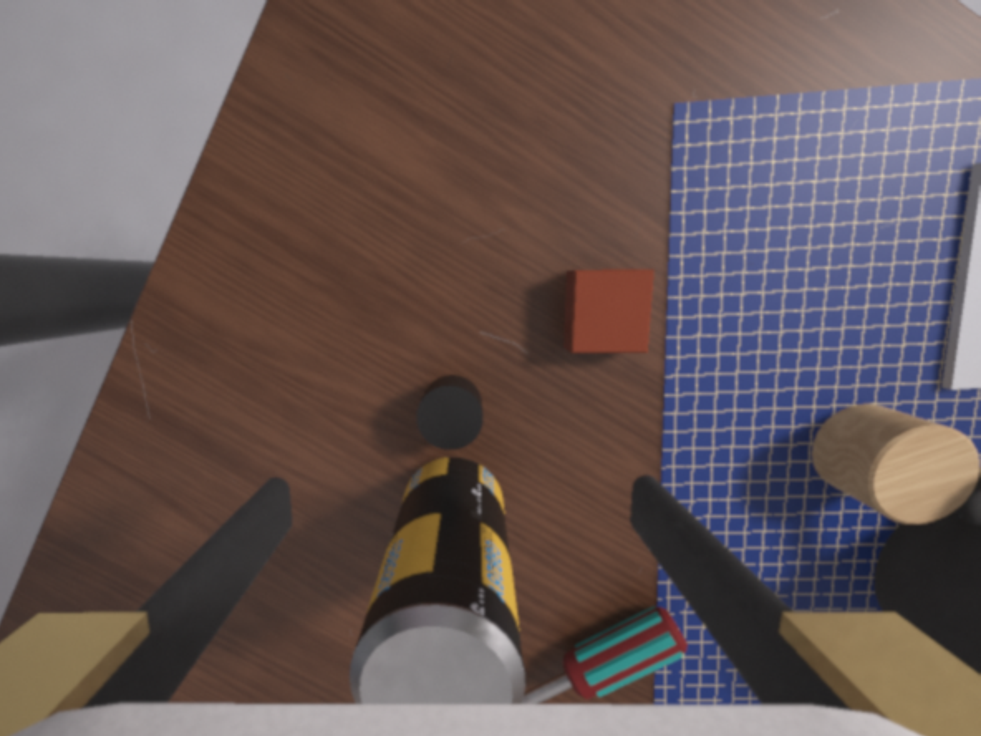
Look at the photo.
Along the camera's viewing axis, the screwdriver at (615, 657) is 27.1 centimeters out.
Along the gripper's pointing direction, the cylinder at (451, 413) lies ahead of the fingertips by 9.1 centimeters.
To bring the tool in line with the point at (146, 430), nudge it left.
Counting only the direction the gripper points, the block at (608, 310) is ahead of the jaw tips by 9.4 centimeters.
